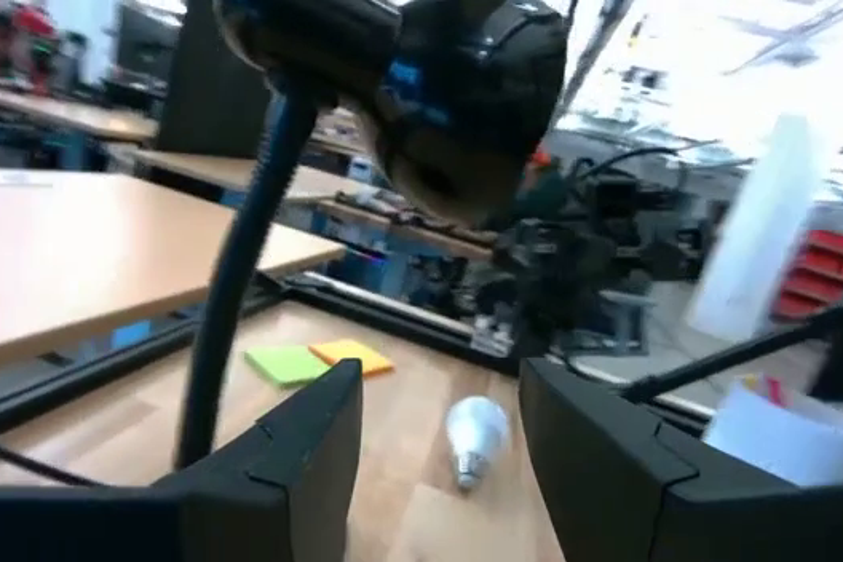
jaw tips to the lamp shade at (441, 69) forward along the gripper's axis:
15.9 centimeters.
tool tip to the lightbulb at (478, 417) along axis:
30.1 centimeters.
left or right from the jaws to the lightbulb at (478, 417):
Right.
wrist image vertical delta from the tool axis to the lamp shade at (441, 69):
Up: 7.0 centimeters.
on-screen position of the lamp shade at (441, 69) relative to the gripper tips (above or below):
Above.
